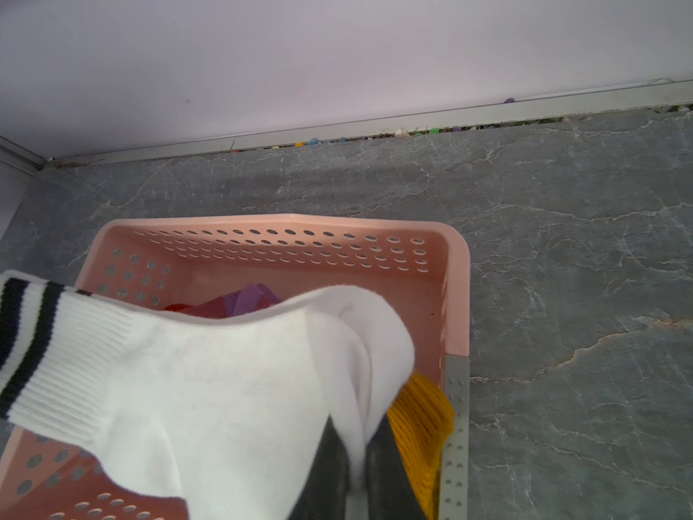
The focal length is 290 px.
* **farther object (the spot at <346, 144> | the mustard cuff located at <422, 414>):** the spot at <346, 144>
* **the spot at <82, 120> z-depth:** 40.1 centimetres
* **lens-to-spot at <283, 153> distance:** 32.6 centimetres
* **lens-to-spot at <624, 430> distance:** 17.4 centimetres
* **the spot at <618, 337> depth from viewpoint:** 18.8 centimetres
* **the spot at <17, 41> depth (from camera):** 30.3 centimetres
